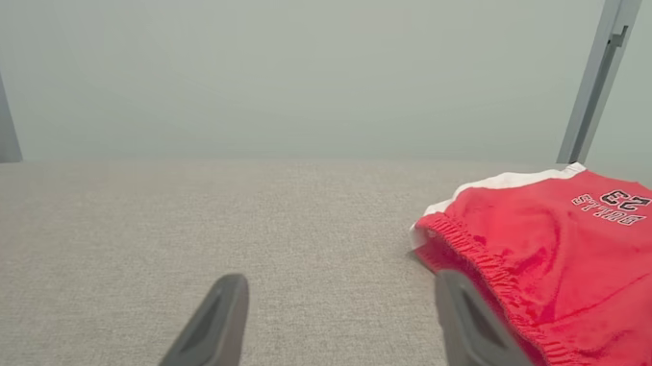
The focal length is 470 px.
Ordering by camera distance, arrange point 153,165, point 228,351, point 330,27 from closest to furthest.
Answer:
1. point 228,351
2. point 153,165
3. point 330,27

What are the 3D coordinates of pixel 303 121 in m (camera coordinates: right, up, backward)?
(-0.037, 0.100, -0.816)

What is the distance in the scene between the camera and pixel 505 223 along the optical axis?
33.5 centimetres

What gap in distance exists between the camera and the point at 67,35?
72.7 cm

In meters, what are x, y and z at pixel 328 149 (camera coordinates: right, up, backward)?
(0.004, 0.057, -0.840)

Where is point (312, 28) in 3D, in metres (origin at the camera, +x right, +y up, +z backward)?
(-0.020, 0.231, -0.757)

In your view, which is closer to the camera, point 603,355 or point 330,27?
point 603,355

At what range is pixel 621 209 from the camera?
0.40 meters

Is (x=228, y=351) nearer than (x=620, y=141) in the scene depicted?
Yes

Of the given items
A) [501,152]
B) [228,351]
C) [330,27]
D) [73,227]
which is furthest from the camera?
[501,152]

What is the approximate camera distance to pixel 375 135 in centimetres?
83.7

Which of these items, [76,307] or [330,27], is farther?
[330,27]

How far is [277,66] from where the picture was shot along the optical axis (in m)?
0.78

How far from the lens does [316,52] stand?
773 millimetres

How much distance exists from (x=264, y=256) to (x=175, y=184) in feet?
0.50

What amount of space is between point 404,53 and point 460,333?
0.75m

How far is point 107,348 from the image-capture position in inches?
9.43

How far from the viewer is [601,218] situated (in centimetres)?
38.8

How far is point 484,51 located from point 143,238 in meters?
0.65

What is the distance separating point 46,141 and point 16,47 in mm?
143

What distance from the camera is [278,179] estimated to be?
0.45 m

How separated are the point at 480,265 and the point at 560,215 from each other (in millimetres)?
102

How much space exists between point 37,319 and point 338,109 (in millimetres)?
616
